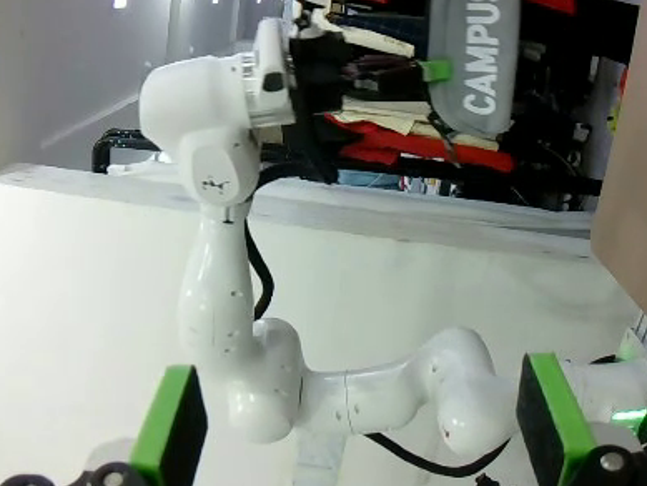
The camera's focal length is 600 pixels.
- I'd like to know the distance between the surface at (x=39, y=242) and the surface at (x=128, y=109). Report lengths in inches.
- 61.3 inches.
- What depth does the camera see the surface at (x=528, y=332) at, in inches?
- 81.4 inches.
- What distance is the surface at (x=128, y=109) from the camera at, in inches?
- 129.1 inches.
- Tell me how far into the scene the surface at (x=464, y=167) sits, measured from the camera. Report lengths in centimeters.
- 208.9 centimeters.
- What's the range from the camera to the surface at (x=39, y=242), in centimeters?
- 192.7 centimeters.
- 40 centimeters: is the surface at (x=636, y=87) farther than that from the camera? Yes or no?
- Yes.
